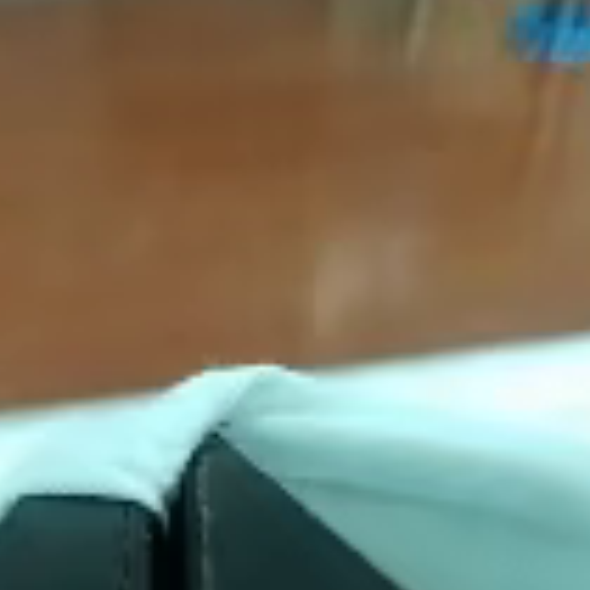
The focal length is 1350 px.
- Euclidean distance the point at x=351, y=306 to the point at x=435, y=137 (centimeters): 25.1
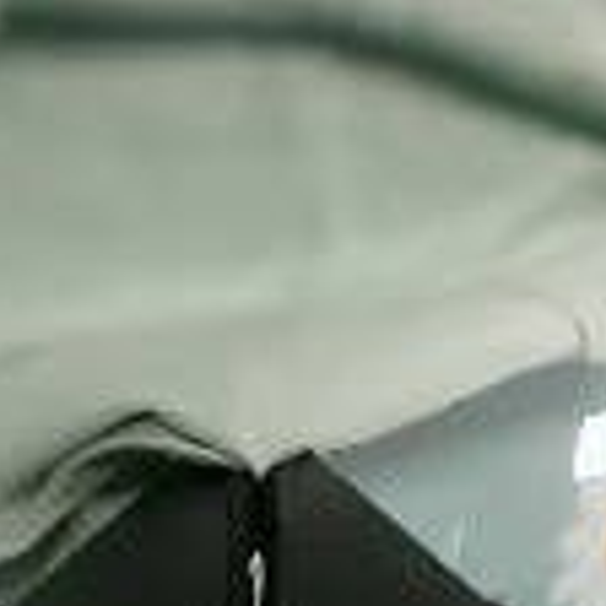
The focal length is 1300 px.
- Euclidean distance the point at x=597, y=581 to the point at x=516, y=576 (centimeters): 6.1
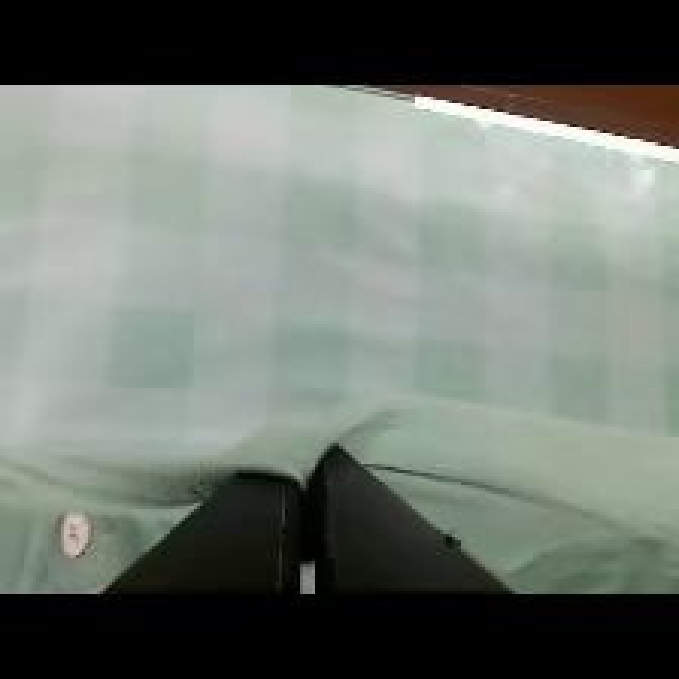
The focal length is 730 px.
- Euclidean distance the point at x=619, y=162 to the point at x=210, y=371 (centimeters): 27.8
